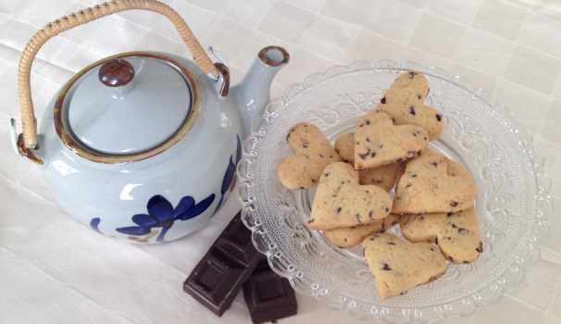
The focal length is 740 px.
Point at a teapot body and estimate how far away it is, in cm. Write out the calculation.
Position in the image: (150, 179)
Edges: (56, 195), (241, 153)
Span in pixels = √((241 − 56)² + (195 − 153)²) = 190 px
True span ≈ 13.0 cm
Distance from the camera = focal length × true span / span in pixels = 740 × 13.0 / 190 = 50.6 cm
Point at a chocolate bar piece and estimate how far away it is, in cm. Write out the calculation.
Position in the image: (223, 268)
Edges: (204, 305), (245, 227)
Span in pixels = √((245 − 204)² + (305 − 227)²) = 88 px
True span ≈ 6.5 cm
Distance from the camera = focal length × true span / span in pixels = 740 × 6.5 / 88 = 54.7 cm
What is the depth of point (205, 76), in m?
0.534
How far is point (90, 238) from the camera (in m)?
0.599
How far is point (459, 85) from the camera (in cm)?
59.2
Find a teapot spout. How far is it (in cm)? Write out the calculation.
Position in the image: (258, 84)
Edges: (243, 137), (276, 46)
Span in pixels = √((276 − 243)² + (137 − 46)²) = 97 px
True span ≈ 7.2 cm
Distance from the camera = focal length × true span / span in pixels = 740 × 7.2 / 97 = 54.9 cm
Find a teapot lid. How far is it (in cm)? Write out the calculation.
Position in the image: (128, 105)
Edges: (61, 119), (196, 88)
Span in pixels = √((196 − 61)² + (119 − 88)²) = 139 px
True span ≈ 9.2 cm
Distance from the camera = focal length × true span / span in pixels = 740 × 9.2 / 139 = 49.0 cm
